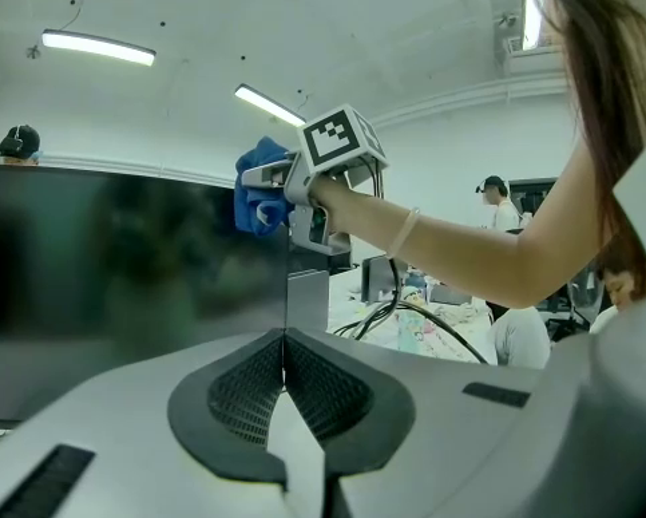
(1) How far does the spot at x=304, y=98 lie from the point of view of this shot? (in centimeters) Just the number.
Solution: 266
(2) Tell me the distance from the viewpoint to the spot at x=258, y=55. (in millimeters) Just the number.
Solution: 1684
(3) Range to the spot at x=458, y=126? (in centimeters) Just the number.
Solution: 229
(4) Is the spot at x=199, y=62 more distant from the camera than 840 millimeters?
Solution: yep
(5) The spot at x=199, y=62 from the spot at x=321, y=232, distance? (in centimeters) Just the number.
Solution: 309
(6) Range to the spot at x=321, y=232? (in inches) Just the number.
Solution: 10
